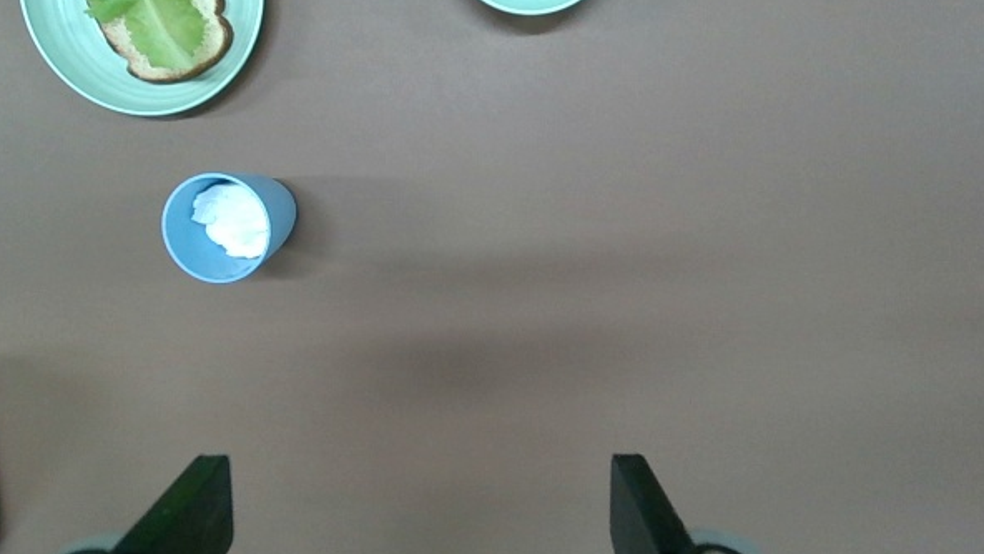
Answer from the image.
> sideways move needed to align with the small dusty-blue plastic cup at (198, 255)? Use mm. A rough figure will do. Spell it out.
one hundred ninety-nine millimetres left
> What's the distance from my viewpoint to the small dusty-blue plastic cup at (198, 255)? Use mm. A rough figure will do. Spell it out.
five hundred five millimetres
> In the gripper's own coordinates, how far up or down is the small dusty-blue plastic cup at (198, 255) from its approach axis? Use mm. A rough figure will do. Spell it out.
eight millimetres up
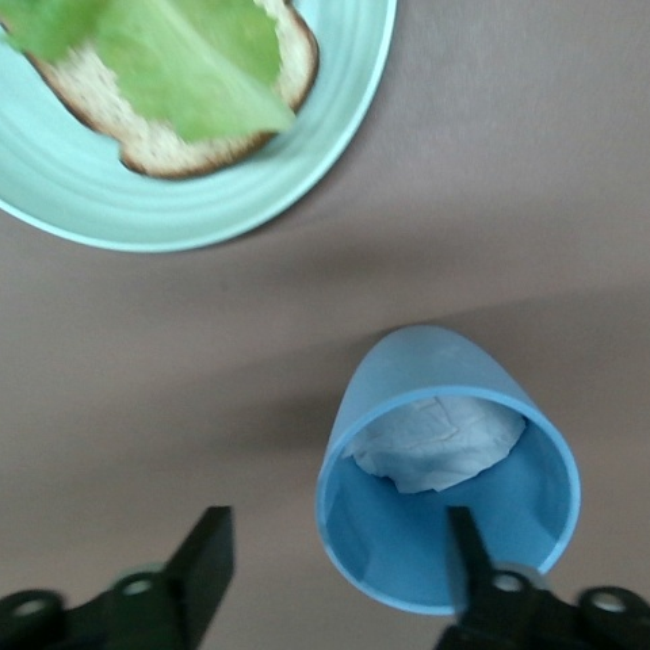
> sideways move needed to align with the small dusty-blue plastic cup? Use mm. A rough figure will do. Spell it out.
fifteen millimetres right
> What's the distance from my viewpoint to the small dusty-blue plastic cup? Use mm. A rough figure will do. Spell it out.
one hundred ninety-two millimetres
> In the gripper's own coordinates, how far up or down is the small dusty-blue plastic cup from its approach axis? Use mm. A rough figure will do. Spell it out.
fifteen millimetres down
